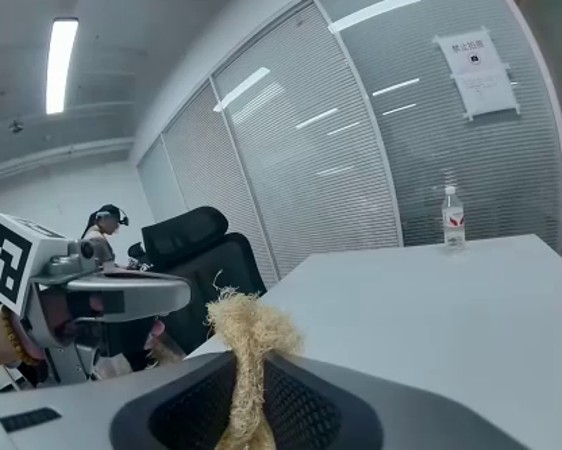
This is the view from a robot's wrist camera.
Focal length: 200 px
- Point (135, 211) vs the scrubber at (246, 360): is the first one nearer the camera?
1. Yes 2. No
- 2. No
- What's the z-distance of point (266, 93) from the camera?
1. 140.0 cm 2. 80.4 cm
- 1. 140.0 cm
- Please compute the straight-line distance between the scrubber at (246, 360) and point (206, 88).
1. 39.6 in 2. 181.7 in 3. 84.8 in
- 3. 84.8 in
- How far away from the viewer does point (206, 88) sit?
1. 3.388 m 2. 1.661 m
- 2. 1.661 m
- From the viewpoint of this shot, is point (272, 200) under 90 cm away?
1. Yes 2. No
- 2. No
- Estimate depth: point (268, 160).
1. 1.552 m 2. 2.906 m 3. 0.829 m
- 1. 1.552 m
